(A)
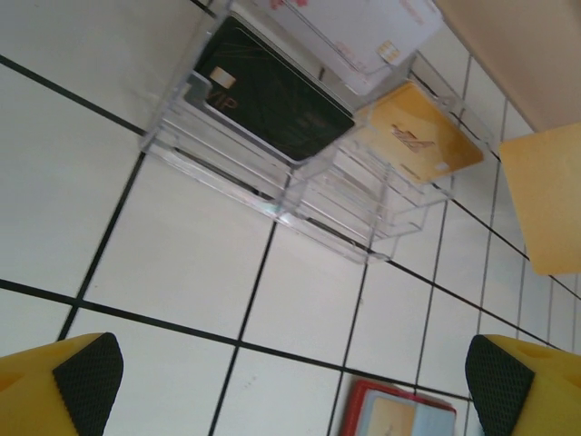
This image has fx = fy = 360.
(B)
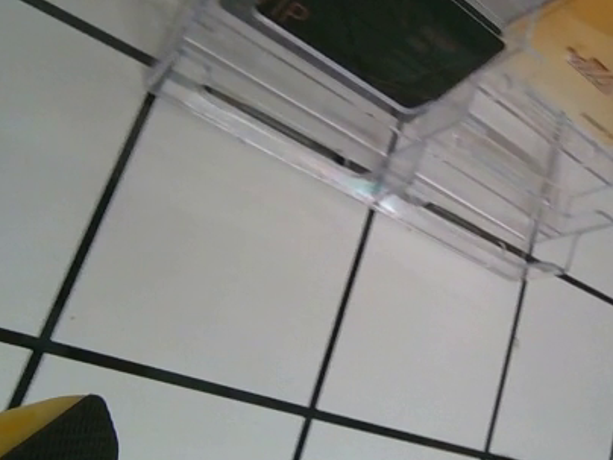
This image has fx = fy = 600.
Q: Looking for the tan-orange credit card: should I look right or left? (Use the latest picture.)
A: Right.
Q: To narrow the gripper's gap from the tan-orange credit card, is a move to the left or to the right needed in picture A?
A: Right.
